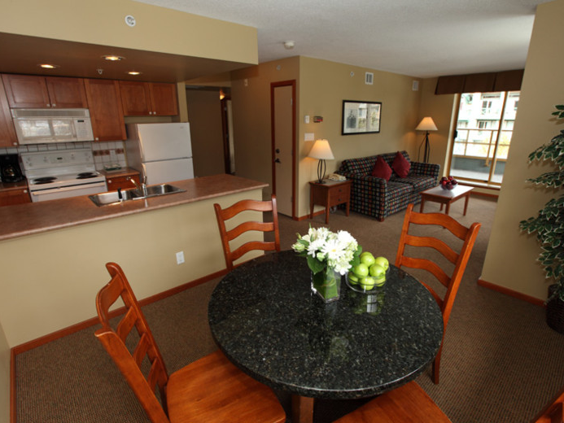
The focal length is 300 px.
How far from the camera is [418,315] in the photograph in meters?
1.31

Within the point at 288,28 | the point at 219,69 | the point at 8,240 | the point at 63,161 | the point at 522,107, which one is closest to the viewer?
the point at 8,240

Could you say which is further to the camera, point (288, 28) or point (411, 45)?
point (411, 45)

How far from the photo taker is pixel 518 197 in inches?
102

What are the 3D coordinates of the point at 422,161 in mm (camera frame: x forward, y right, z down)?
(6958, 3275, -1165)

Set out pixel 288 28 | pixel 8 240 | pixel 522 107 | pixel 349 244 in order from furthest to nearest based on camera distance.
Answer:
pixel 288 28 → pixel 522 107 → pixel 8 240 → pixel 349 244

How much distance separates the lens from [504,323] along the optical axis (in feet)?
7.91

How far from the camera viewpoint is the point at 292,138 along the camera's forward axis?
15.0 feet

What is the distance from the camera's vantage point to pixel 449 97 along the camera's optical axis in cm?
638

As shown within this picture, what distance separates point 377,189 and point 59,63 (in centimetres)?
425

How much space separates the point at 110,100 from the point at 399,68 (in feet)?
15.5

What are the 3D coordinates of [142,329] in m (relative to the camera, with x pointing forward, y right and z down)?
(1.26, -0.58, 0.49)

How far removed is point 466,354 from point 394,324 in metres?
1.29

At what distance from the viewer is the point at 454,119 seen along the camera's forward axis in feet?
21.3

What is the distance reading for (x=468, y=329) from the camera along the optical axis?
92.0 inches

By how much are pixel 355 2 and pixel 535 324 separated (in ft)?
9.55

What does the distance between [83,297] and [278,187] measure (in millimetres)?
3304

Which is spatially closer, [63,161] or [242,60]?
[242,60]

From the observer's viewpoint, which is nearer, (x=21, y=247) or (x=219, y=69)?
(x=21, y=247)

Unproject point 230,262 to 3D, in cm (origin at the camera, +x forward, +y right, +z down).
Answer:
(200, -34, 34)

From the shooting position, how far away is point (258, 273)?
1.66 m

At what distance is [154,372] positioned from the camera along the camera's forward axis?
4.07 feet

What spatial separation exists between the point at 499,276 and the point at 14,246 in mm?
3986
